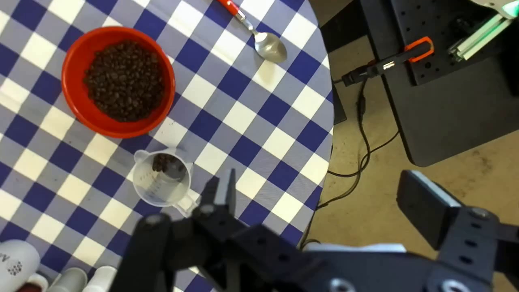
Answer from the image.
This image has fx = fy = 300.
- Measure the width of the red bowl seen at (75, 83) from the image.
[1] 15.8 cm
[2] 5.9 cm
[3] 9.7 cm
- [1]
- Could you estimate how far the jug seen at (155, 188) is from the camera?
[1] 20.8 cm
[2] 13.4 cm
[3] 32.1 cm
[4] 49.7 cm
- [4]
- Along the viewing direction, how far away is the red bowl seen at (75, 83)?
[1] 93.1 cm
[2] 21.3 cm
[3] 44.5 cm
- [3]
